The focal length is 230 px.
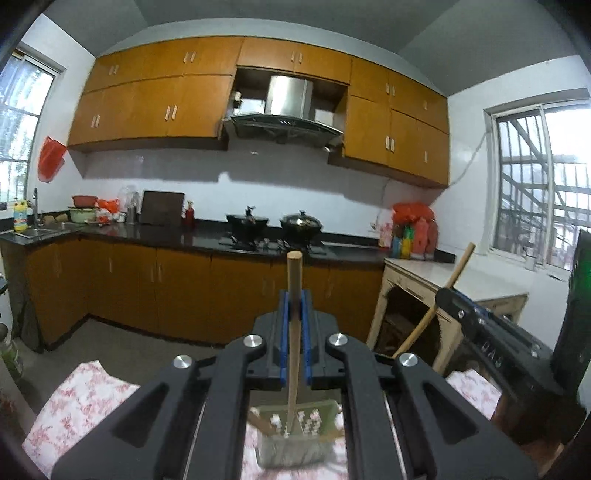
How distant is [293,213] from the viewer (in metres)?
1.930

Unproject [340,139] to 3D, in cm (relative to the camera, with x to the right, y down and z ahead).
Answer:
(33.6, -76.1, 155.7)

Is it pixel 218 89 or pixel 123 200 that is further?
pixel 123 200

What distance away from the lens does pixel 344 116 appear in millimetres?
1549

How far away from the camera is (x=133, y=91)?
119.1 cm

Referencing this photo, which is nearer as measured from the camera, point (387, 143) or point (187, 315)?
point (187, 315)

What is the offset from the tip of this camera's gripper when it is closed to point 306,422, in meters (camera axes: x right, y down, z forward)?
(0.020, 0.278, 0.168)

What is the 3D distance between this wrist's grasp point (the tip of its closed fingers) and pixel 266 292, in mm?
1340

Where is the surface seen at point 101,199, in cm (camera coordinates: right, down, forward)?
(-179.1, -38.3, 150.9)

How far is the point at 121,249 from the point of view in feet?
3.983

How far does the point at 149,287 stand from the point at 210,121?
1226 mm

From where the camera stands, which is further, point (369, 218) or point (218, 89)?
point (369, 218)

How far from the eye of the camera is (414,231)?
1.814 metres

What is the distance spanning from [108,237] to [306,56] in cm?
201.9

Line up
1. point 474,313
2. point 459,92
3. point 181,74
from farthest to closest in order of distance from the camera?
point 459,92, point 181,74, point 474,313

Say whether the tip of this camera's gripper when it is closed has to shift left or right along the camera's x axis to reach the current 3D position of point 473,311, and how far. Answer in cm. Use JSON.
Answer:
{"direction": "right", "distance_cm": 13.8}

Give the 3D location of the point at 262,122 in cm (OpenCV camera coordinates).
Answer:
(-21.7, -79.9, 137.5)

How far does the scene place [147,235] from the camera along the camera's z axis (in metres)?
1.343

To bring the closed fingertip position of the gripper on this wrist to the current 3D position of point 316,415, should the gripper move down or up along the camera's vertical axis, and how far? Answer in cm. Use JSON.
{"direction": "down", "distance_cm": 26.3}

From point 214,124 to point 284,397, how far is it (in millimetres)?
1819

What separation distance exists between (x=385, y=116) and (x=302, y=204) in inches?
41.19

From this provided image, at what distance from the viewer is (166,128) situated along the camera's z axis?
1320mm

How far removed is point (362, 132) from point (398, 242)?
102.6 centimetres

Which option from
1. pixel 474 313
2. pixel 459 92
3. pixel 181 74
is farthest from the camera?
pixel 459 92

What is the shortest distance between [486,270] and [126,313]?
2753 mm

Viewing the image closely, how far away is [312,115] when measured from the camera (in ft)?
5.983

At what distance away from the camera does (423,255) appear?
1798 mm
